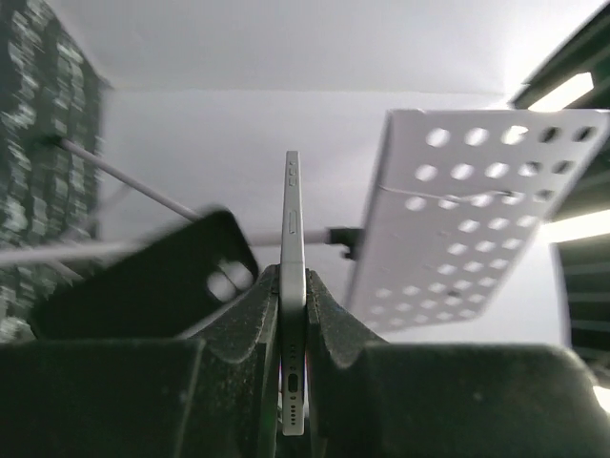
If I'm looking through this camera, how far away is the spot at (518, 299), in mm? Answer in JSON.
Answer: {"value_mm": 768}
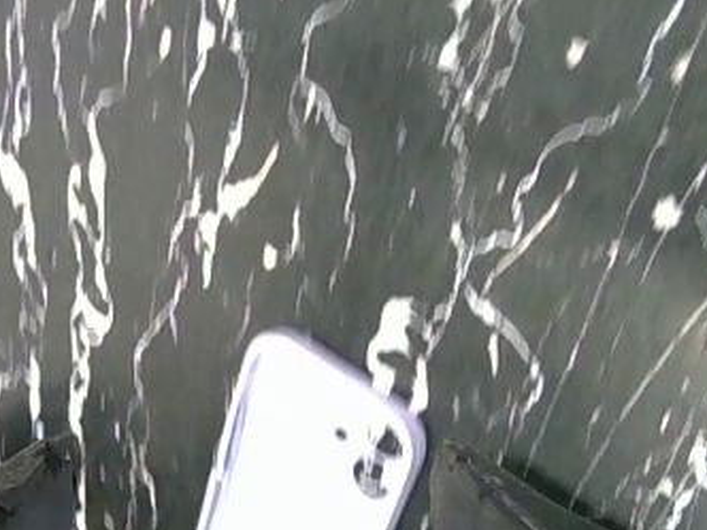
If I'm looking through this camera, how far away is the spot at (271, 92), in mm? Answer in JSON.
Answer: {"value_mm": 291}
